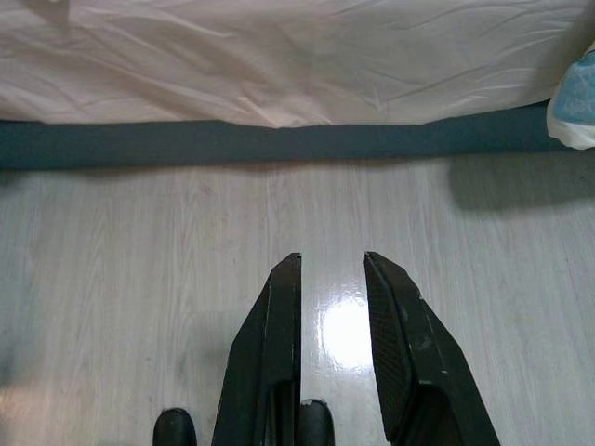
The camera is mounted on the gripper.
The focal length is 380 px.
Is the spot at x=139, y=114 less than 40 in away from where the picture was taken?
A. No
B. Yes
B
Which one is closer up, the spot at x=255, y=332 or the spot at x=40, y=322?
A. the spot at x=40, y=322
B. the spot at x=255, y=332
B
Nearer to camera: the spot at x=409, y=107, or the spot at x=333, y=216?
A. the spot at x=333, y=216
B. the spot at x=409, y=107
B
